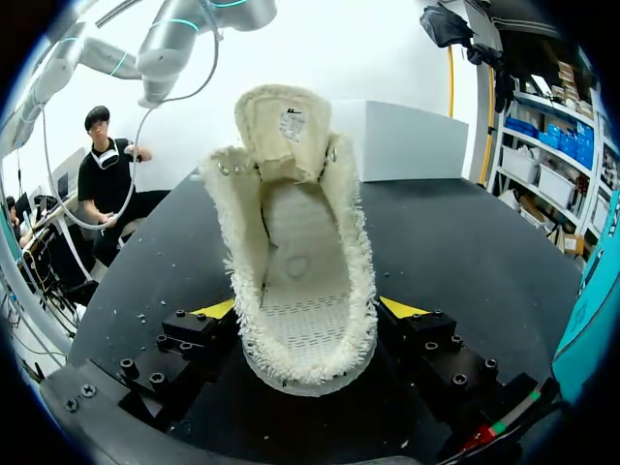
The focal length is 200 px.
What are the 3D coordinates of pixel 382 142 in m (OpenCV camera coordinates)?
(0.120, -0.147, 0.309)

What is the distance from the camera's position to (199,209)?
0.884 feet

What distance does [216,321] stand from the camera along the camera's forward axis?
0.077 meters

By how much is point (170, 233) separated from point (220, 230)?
0.248ft

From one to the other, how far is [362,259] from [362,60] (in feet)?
5.776

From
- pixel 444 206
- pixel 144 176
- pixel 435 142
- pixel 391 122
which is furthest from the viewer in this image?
pixel 144 176

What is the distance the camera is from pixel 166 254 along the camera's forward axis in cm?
18.1

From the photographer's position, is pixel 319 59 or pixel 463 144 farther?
pixel 319 59

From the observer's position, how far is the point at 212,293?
0.463ft

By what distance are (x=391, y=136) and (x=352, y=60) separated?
144.4cm

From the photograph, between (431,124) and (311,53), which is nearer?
(431,124)

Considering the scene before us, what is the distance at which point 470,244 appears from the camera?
18.2 cm

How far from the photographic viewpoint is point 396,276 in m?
0.154

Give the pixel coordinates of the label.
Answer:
[290, 123]

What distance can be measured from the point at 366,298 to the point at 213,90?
163.9cm

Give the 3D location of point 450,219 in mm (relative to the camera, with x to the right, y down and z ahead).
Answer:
(189, -14, 230)

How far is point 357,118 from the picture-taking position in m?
0.302

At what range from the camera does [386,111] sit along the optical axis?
0.278 meters
